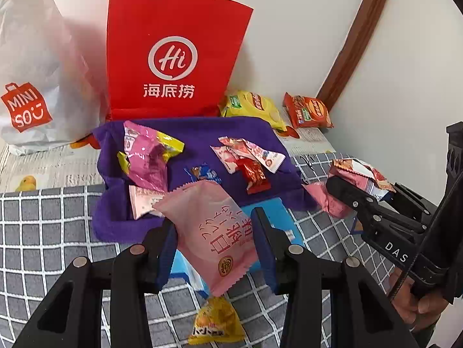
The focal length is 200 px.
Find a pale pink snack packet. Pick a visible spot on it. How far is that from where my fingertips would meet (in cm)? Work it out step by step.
Where the fingertips would meet: pixel (215, 213), depth ≈ 13.1 cm
Pale pink snack packet: pixel (213, 228), depth ≈ 10.6 cm
Ahead = object depth - fingertip depth = 10.6 - 13.1 = -2.5 cm
Right of the fingertips ≈ -0.1 cm
Down from the fingertips ≈ 0.2 cm
Total distance = √(ahead² + right² + down²) = √((-2.5)² + (-0.1)² + 0.2²) = 2.5 cm
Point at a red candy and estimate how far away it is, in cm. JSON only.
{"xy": [256, 177], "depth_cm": 34.2}
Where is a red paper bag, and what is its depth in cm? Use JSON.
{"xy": [174, 60], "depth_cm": 30.0}
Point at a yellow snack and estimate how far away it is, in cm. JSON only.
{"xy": [215, 323], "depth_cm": 17.0}
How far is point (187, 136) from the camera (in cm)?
39.1
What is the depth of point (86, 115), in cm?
30.2
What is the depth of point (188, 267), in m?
0.227
